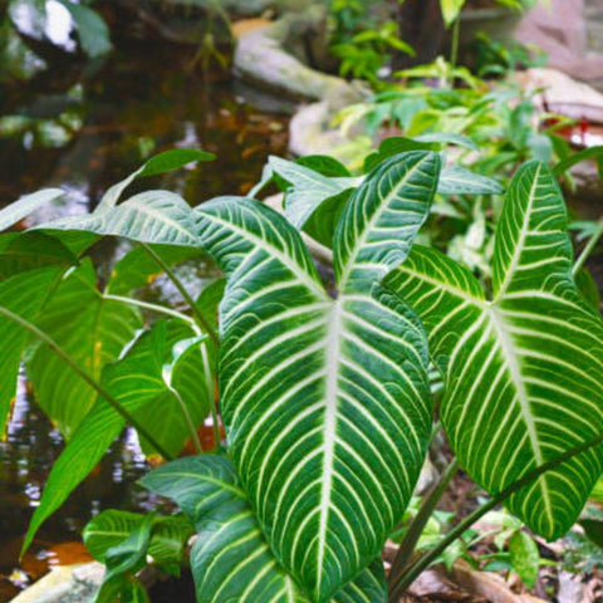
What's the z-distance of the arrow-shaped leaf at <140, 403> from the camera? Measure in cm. 125.7 centimeters
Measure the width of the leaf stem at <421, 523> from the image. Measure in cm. 1.3 centimeters
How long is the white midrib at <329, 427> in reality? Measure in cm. 23.3 centimeters
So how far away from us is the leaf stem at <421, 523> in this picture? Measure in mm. 1269 millimeters
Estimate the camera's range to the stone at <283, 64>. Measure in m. 4.171 meters
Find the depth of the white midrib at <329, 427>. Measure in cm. 102.6 centimeters
